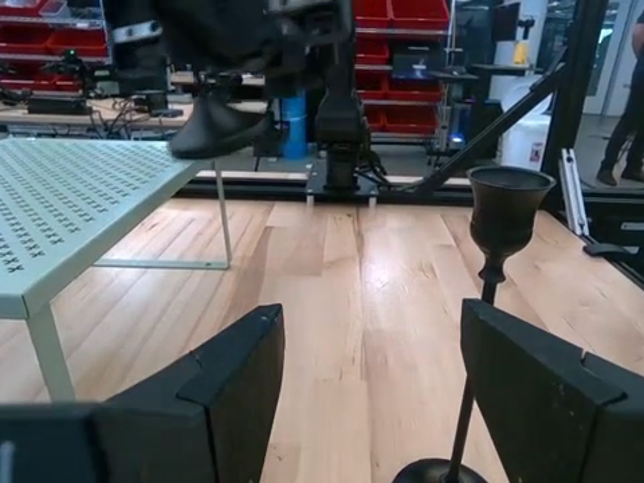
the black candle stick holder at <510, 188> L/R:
right
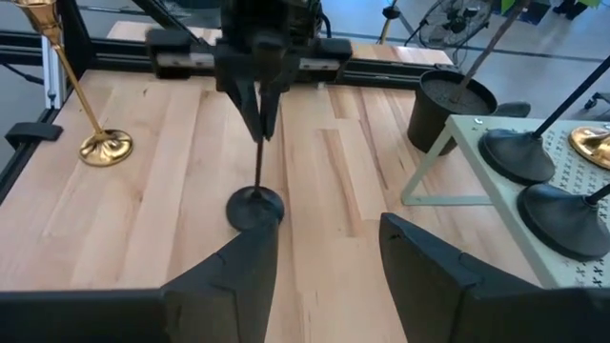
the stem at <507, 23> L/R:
right
